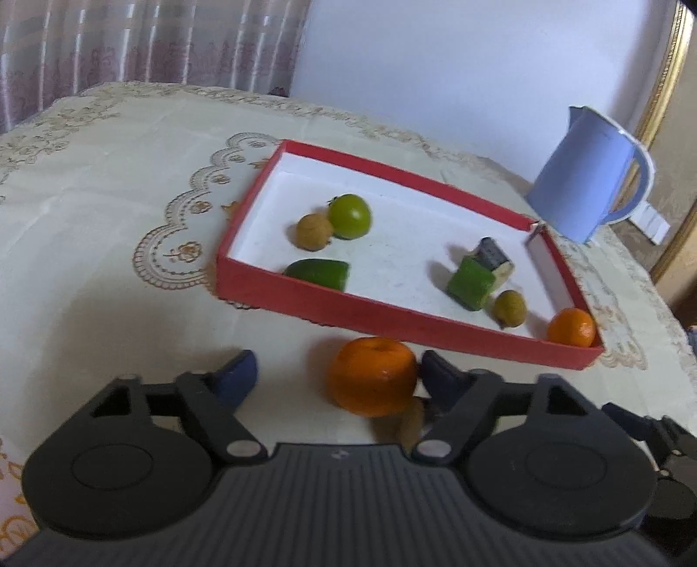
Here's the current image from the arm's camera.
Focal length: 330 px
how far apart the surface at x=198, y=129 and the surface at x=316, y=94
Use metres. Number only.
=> 0.948
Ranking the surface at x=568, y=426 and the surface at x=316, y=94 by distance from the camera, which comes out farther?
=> surface at x=316, y=94
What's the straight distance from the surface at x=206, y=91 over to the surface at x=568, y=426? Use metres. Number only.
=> 0.636
